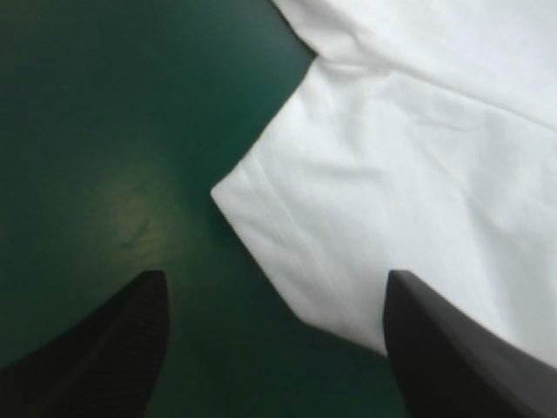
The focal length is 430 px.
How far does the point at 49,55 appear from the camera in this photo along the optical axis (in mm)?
142

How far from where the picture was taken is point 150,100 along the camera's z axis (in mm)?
144

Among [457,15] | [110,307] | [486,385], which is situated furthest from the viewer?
[457,15]

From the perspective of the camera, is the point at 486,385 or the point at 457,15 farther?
the point at 457,15

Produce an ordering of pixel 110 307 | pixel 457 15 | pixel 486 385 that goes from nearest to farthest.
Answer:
pixel 486 385 < pixel 110 307 < pixel 457 15

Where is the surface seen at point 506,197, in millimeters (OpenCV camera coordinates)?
(74, 3, 139)

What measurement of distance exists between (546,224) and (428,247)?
0.121 ft

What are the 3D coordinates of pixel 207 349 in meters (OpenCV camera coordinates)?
(-0.025, 0.060, 0.161)

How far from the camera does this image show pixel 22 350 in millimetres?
165

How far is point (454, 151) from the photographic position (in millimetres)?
140

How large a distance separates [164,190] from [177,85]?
0.117 feet

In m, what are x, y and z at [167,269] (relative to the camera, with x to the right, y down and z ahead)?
(-0.039, 0.030, 0.155)

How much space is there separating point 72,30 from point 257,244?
9.2 centimetres

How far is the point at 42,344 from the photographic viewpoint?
0.17 meters

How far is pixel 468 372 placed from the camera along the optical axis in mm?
73

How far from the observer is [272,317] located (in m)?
0.16

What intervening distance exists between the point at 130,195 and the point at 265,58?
0.217 feet

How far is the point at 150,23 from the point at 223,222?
7.0cm

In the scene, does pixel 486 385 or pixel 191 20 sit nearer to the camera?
pixel 486 385

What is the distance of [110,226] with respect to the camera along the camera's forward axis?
15.3 centimetres

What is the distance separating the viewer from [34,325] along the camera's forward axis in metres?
0.16

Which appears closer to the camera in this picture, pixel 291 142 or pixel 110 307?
pixel 110 307

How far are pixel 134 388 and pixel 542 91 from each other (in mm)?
141
